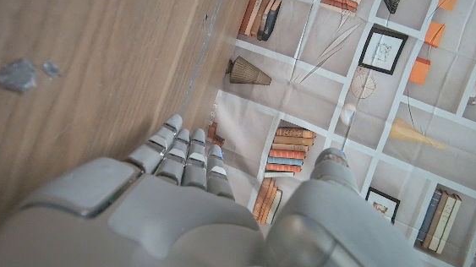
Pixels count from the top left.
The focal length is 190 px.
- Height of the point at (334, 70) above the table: 11.5 in
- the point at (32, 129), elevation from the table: 0.0 in
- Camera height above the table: 3.6 in
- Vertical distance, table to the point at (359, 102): 15.1 in
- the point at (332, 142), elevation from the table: 13.8 in
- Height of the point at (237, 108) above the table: 2.6 in
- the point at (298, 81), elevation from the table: 8.1 in
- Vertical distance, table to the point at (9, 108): 0.0 in
